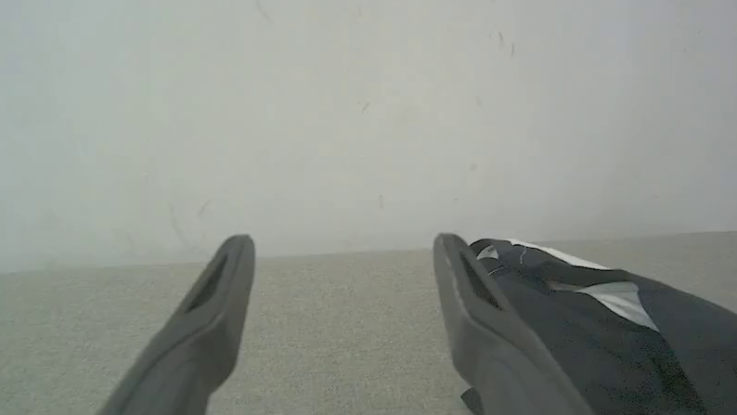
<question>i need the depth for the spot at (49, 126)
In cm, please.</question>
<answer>47.9 centimetres</answer>
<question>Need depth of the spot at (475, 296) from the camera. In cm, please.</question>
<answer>8.5 centimetres</answer>
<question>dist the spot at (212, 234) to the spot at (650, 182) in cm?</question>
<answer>63.6 centimetres</answer>
